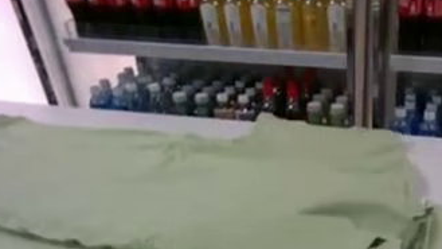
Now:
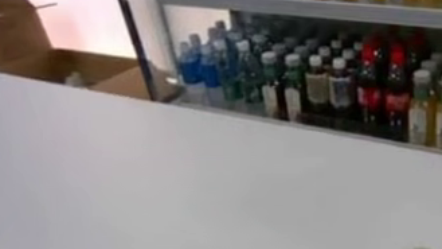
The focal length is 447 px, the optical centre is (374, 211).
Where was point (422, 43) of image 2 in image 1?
[313, 81]
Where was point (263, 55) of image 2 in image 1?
[174, 95]
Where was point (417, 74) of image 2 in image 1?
[310, 105]
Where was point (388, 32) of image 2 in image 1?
[284, 73]
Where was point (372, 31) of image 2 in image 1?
[270, 72]
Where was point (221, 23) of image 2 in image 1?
[129, 69]
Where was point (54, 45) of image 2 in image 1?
out of view
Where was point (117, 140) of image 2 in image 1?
[88, 130]
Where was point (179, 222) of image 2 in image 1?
[150, 165]
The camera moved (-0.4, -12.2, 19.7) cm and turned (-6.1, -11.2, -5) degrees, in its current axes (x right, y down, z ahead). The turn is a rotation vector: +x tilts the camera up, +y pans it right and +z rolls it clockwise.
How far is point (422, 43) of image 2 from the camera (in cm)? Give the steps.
In image 1: (313, 81)
Lens distortion: small
Without the rotation = (313, 81) rotated by (6.1, 11.2, 5) degrees = (414, 27)
Shift in y = 27 − 43 = -16 px
Pixels from centre = 27 − 211 = -184 px
Depth = (focal length × move down − pixels from centre × move ahead) / shift = (447 × (-12.2) − (-184) × 19.7) / (-16) = (-5453.4 − (-3624.8)) / (-16) = -1828.6 / (-16) = 114.3 cm
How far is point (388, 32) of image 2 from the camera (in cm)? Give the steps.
In image 1: (284, 73)
Lens distortion: small
Without the rotation = (284, 73) rotated by (6.1, 11.2, 5) degrees = (385, 18)
Shift in y = 18 − 32 = -14 px
Pixels from centre = 18 − 211 = -193 px
Depth = (focal length × move down − pixels from centre × move ahead) / shift = (447 × (-12.2) − (-193) × 19.7) / (-14) = (-5453.4 − (-3802.1)) / (-14) = -1651.3 / (-14) = 118.0 cm
